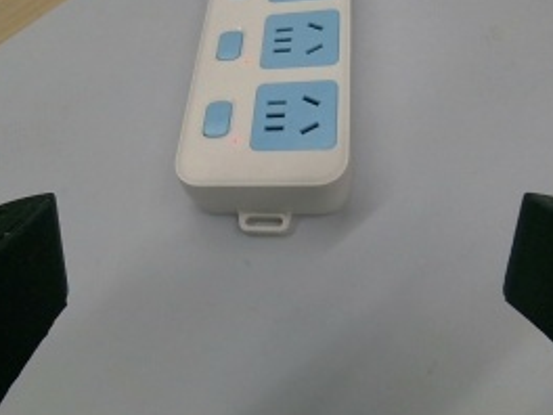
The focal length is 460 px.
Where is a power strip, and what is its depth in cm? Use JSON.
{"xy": [262, 164], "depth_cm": 17.9}
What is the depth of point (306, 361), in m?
0.170
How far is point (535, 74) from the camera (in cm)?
20.6
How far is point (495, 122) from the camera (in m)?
0.199
